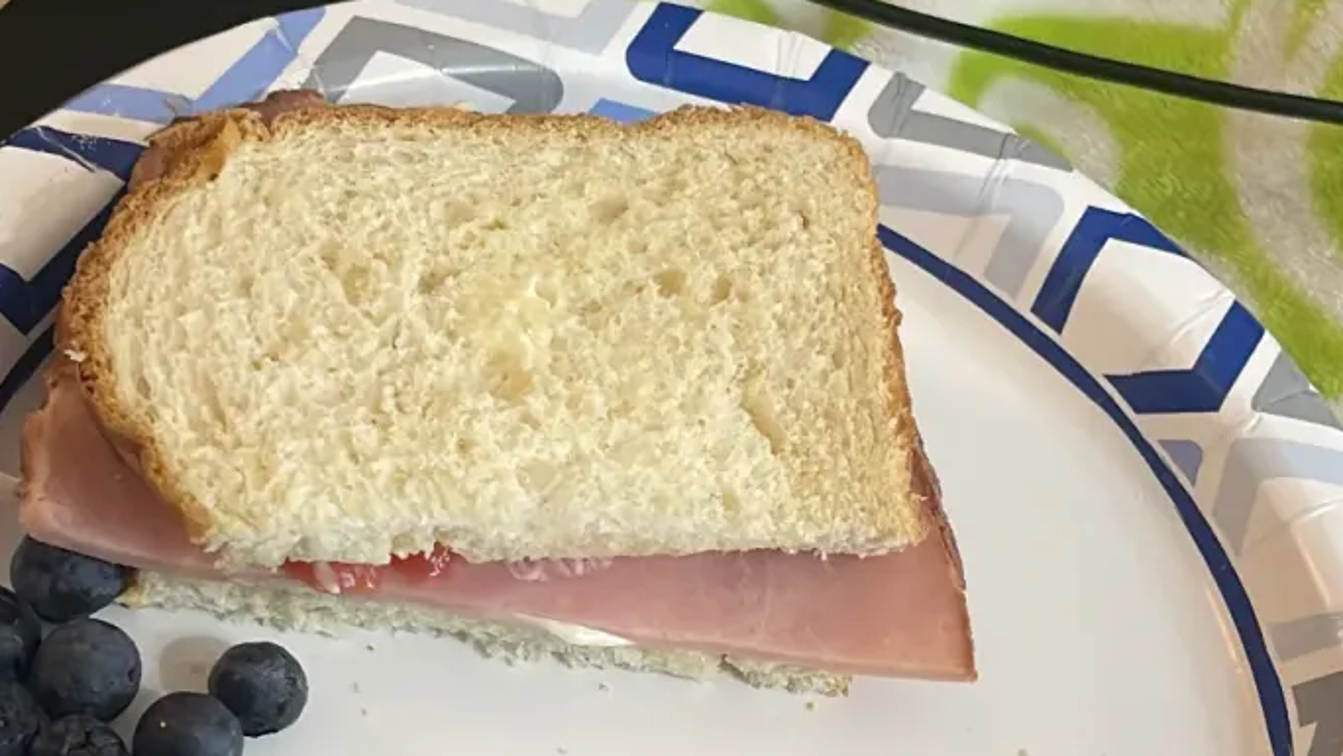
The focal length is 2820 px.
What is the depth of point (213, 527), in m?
0.398
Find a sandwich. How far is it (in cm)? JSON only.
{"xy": [505, 389], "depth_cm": 42.0}
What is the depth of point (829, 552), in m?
0.421
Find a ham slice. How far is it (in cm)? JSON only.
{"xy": [588, 595], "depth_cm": 41.5}
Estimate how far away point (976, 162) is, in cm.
46.3
